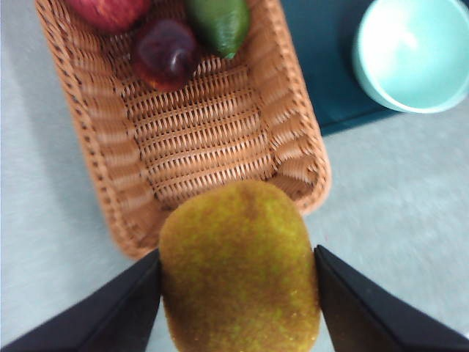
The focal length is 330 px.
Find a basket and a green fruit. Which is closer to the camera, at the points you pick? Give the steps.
Basket: at (242, 122), depth ≈ 34.1 cm
Green fruit: at (238, 269), depth ≈ 10.7 cm
Compare the depths: 10.7 < 34.1
Answer: green fruit
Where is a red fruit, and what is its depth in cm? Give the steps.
Pixel: (165, 53)
Edges: (149, 85), (180, 22)
Span in the image = √((180 - 149)² + (85 - 22)²) = 70 px
Real span ≈ 5.9 cm
Distance from the camera = focal length × real span / span in the image = 330 × 5.9 / 70 = 27.8 cm
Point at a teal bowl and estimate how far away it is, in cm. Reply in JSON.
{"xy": [411, 53], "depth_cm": 36.3}
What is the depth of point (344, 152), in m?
0.363
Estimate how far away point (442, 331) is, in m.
0.071
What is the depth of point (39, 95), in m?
0.329
